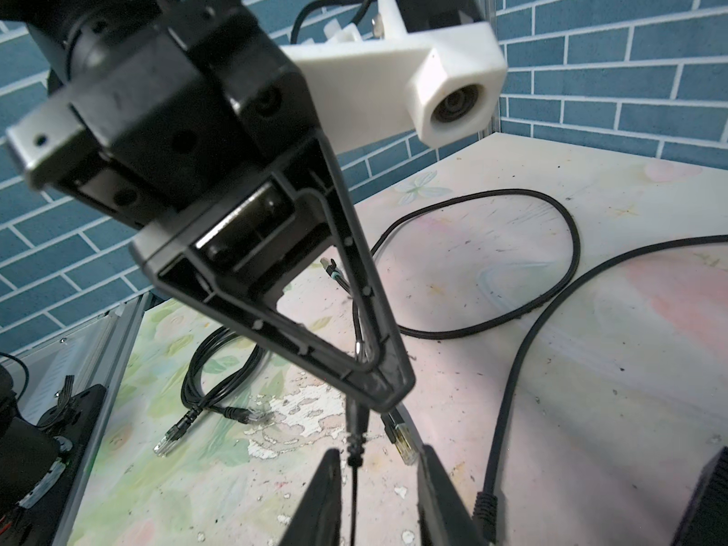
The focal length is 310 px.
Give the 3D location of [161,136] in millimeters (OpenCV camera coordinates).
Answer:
(-45, -28, 71)

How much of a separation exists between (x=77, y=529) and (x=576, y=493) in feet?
1.24

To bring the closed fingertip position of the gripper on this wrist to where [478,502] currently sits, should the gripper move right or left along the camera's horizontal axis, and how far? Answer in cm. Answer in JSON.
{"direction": "right", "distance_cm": 6.5}

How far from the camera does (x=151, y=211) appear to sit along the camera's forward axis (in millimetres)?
85

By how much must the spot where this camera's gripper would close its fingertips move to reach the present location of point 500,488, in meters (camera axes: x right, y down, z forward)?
(0.081, 0.069, 0.087)

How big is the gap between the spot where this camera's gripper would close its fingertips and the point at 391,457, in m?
0.14

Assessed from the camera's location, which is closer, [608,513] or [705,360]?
[608,513]

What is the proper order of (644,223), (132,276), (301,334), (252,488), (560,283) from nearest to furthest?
(301,334) < (252,488) < (560,283) < (644,223) < (132,276)

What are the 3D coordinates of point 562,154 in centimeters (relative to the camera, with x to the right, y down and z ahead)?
(30.0, -16.6, 46.0)

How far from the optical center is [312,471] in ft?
0.74

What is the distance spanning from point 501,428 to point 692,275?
0.21 metres

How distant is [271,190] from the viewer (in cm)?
8.5

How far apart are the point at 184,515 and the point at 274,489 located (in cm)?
7.5

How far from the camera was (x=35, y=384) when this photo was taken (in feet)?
1.45

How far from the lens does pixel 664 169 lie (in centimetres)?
35.7

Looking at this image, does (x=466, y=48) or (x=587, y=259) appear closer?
(x=466, y=48)

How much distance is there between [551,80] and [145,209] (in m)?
0.63

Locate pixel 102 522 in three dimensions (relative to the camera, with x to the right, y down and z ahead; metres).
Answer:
(-0.215, 0.192, 0.251)

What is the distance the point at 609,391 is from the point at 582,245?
16.1 centimetres

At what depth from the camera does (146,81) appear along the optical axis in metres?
0.07

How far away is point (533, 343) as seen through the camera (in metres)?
0.24

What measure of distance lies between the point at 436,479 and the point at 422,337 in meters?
0.21

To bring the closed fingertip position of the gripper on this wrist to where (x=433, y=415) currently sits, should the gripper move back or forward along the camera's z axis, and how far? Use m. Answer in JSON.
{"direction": "forward", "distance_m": 0.135}

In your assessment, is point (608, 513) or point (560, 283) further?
point (560, 283)

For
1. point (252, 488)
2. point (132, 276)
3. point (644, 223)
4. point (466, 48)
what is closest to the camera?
point (466, 48)

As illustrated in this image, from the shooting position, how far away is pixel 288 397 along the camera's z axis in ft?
0.93

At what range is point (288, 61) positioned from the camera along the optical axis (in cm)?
7.3
